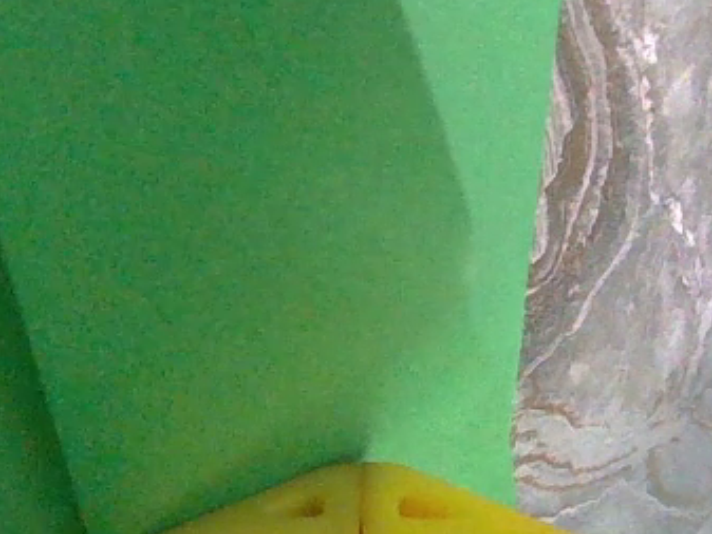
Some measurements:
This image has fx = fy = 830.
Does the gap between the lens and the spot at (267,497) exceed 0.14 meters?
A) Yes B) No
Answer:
B
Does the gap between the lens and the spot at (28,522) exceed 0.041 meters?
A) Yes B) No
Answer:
A
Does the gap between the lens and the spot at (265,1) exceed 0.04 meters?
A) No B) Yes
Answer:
B
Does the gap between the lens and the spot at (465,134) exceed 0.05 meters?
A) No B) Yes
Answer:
B
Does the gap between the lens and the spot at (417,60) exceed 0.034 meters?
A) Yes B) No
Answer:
A
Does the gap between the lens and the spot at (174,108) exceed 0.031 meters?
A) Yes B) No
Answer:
A
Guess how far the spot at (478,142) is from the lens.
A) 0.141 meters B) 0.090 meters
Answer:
B
